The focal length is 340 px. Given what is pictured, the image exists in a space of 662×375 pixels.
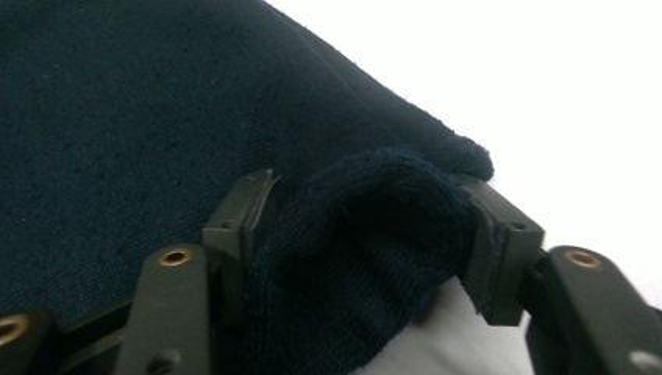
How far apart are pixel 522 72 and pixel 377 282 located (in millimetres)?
121

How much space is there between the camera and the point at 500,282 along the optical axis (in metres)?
0.07

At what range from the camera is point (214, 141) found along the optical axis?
130mm

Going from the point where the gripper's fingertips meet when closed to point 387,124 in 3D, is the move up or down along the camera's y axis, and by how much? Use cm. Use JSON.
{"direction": "up", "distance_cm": 2.7}

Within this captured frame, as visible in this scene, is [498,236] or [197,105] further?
[197,105]

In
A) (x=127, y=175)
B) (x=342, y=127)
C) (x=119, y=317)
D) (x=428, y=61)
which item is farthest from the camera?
(x=428, y=61)

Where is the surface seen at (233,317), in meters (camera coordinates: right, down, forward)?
(-0.022, 0.029, 0.076)

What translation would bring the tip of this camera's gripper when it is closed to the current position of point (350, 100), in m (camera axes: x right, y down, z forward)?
(-0.002, -0.035, 0.001)

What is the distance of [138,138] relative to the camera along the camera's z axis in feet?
0.46

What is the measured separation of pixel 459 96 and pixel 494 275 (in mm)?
96

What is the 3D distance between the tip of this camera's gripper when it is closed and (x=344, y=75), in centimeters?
4.9

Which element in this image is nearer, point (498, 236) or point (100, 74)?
point (498, 236)

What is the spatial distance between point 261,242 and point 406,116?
61 millimetres

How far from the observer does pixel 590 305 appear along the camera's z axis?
0.06 m

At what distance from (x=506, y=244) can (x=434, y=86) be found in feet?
0.32

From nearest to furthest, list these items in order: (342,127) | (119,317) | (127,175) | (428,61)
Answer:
1. (119,317)
2. (342,127)
3. (127,175)
4. (428,61)

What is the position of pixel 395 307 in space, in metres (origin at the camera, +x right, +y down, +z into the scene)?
(0.016, 0.030, 0.084)

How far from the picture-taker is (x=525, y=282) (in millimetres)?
72

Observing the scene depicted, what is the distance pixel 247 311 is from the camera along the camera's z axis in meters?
0.08

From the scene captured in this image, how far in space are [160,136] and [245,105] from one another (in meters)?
0.04

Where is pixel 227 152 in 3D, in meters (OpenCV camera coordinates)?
(-0.038, -0.013, 0.125)

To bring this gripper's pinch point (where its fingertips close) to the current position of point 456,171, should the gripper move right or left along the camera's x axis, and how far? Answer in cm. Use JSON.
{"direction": "right", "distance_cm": 2.8}

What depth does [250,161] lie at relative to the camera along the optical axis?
11.9cm

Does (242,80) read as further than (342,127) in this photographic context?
Yes

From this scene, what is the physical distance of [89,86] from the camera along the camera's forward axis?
0.522 ft

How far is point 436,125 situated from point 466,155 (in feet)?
0.04

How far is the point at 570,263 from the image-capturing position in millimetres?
66
